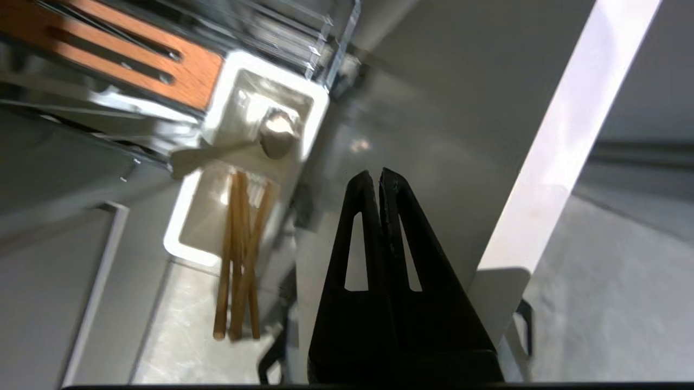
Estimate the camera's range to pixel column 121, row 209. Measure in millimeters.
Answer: About 448 mm
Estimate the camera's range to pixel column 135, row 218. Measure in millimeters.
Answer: About 492 mm
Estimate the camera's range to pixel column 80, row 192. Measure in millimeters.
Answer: About 368 mm
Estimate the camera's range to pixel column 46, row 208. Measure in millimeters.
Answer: About 316 mm
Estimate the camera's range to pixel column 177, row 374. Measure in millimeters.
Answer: About 906 mm
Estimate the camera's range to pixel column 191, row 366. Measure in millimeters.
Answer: About 915 mm
